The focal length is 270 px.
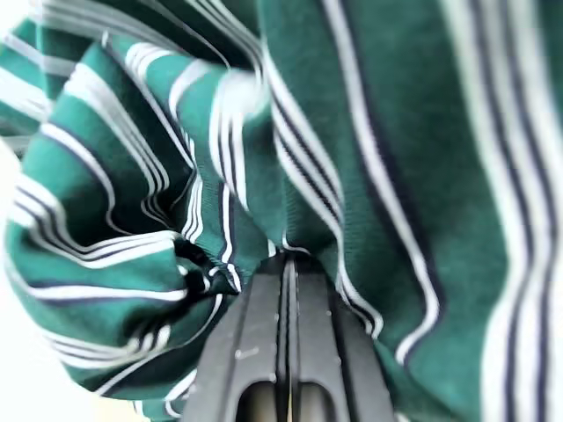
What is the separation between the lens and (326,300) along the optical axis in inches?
2.58

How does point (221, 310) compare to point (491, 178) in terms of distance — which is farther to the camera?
point (221, 310)

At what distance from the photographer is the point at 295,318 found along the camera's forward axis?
65mm

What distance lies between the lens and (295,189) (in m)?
0.07

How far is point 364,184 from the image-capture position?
6.1 centimetres

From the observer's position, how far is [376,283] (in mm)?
71

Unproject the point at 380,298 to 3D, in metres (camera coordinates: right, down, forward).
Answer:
(0.026, 0.019, 0.072)

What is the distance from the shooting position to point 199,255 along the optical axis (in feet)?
0.33

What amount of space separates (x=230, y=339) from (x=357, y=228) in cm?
4.0

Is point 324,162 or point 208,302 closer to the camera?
point 324,162

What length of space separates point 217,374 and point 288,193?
1.77 inches

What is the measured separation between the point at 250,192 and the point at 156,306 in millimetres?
42

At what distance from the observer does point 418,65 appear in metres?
0.05

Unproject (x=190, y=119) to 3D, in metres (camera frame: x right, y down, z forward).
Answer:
(-0.027, -0.031, 0.075)

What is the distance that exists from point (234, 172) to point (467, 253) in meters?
0.06

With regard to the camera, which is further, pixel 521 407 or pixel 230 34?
pixel 230 34

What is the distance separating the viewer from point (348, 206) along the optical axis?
64 mm

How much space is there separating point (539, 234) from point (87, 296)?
106mm

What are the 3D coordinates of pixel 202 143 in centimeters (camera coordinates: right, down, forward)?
(-2.4, -2.5, 7.7)

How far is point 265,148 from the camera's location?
2.83 inches

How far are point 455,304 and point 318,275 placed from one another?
0.03 m
